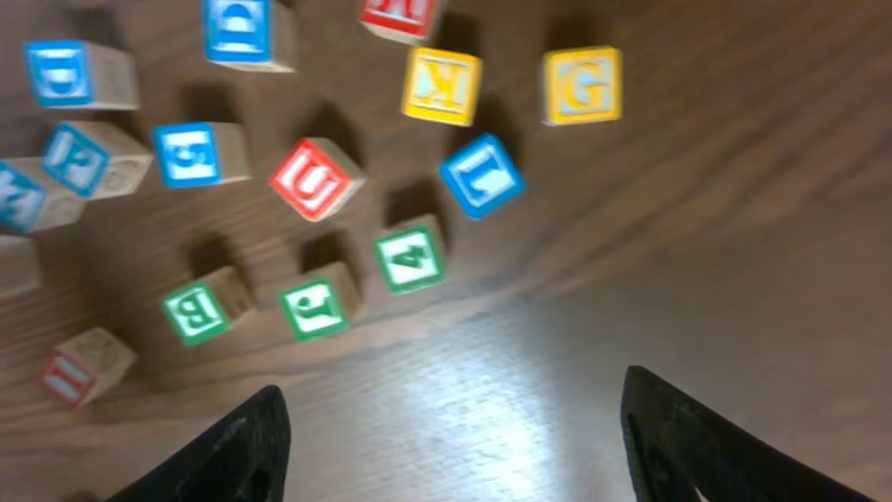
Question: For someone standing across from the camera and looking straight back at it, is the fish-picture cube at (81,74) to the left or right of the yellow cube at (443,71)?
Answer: right

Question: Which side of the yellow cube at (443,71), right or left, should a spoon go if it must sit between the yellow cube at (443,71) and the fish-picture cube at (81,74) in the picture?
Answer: left

